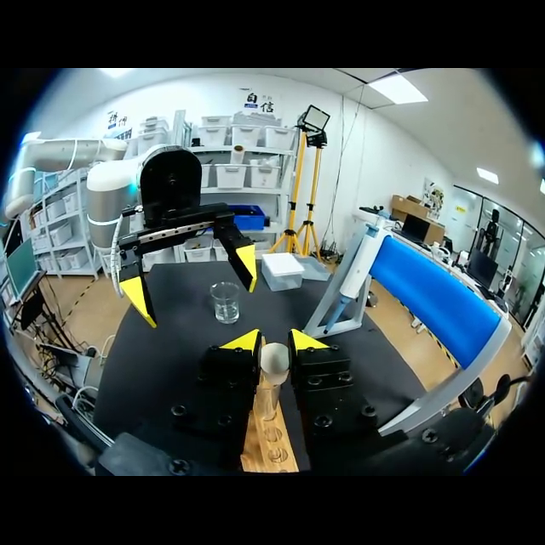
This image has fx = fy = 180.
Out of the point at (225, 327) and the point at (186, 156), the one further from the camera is the point at (225, 327).
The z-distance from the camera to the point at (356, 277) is 0.26 m.
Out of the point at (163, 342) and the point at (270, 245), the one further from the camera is the point at (270, 245).
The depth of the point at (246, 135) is 1.36 m.
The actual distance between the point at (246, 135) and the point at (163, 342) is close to 1.76 m.
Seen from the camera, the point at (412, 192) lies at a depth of 2.67 m.
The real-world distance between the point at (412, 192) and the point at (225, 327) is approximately 4.06 m.
